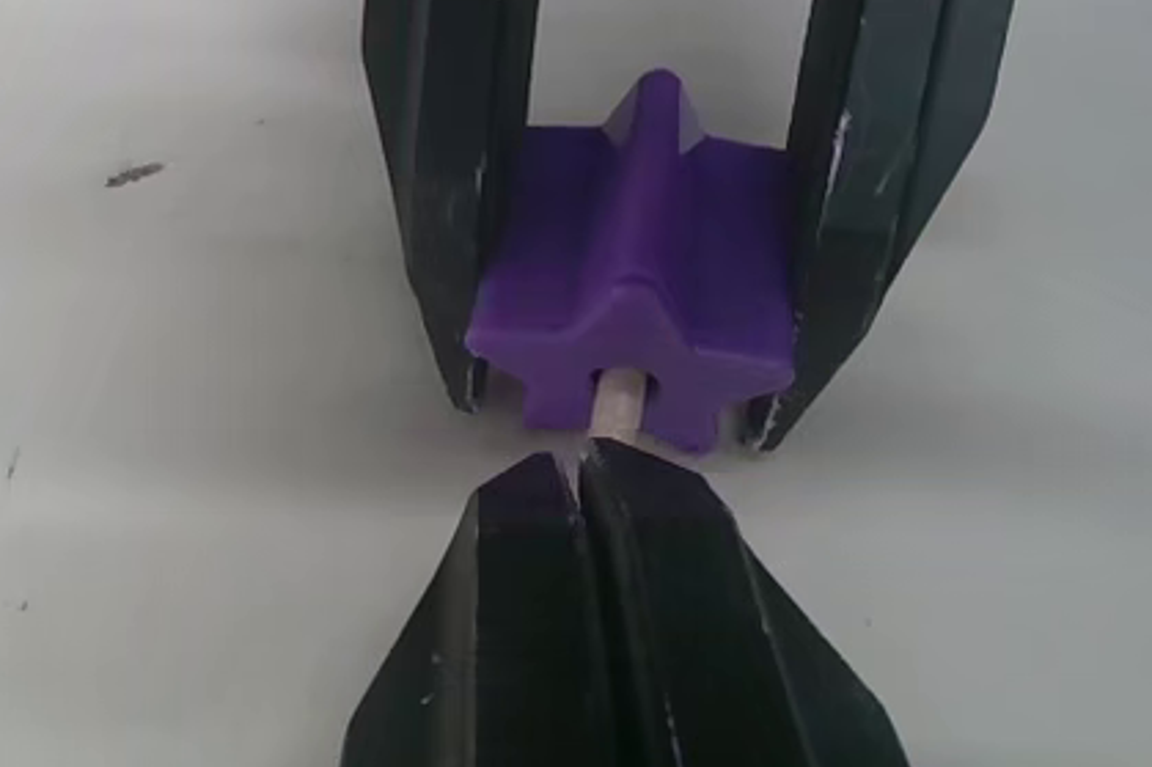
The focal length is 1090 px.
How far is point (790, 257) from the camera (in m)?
0.114
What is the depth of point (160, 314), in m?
0.139
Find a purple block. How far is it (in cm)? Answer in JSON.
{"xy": [641, 290], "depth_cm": 10.5}
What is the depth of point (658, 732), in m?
0.060
